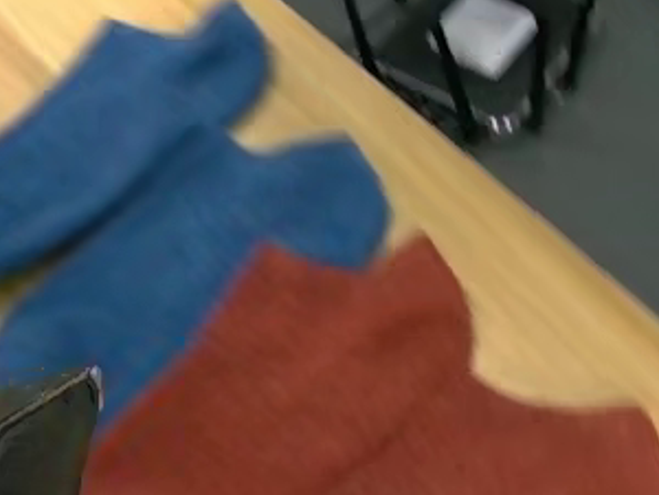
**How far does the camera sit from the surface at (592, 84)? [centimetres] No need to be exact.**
around 107 centimetres

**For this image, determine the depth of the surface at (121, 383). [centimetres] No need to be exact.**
around 32 centimetres

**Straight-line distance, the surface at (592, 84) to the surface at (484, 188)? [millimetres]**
around 798 millimetres

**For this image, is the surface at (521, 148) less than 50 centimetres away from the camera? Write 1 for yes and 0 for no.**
0

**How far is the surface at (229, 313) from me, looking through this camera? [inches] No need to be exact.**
around 13 inches

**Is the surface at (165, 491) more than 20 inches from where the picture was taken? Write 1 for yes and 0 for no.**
0

